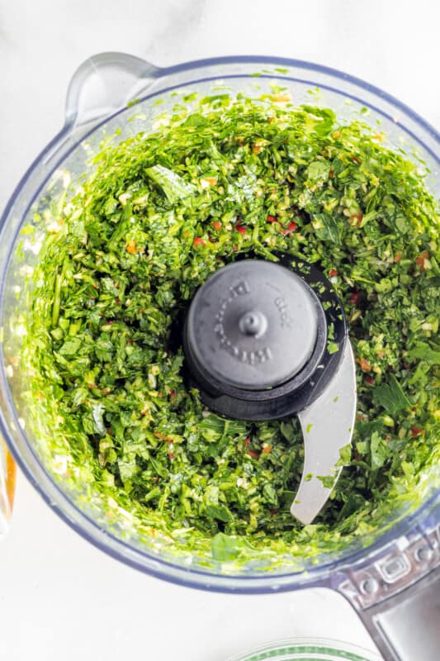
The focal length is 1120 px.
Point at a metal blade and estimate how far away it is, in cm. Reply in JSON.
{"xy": [325, 438], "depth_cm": 44.1}
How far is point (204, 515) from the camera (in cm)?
44.7
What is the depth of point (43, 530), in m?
0.50
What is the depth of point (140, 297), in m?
0.45
